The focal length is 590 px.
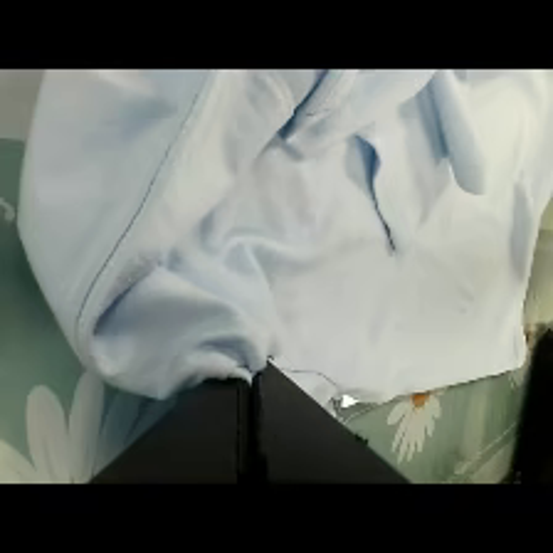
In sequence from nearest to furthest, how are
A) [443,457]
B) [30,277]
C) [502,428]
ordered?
[30,277] < [443,457] < [502,428]

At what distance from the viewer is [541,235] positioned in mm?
684

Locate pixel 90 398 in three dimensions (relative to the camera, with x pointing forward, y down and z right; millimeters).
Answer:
(211, 40, -60)

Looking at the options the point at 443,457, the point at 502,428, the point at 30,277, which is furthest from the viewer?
the point at 502,428

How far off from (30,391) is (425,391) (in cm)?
35.1

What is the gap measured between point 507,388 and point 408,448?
27.3 centimetres

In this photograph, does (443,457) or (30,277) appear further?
(443,457)

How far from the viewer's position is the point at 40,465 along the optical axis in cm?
20.0

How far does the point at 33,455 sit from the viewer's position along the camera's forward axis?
0.648ft

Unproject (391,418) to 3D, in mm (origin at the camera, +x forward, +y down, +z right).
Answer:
(427, 95, 96)

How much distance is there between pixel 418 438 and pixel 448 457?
0.299 ft

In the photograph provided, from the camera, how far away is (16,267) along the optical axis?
18.1cm

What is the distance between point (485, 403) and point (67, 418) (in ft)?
1.683

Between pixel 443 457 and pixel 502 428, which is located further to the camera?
pixel 502 428

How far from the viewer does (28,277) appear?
185 mm

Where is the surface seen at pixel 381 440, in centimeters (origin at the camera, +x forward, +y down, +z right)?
(41.9, 10.9, 8.7)

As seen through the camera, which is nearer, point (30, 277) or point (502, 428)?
point (30, 277)

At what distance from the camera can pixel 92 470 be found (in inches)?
8.52

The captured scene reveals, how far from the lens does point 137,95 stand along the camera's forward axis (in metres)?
0.186

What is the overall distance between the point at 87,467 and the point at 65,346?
0.048 m

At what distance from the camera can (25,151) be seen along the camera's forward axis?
17.0 centimetres

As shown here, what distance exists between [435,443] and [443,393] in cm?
4.5

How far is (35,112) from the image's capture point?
0.173 meters
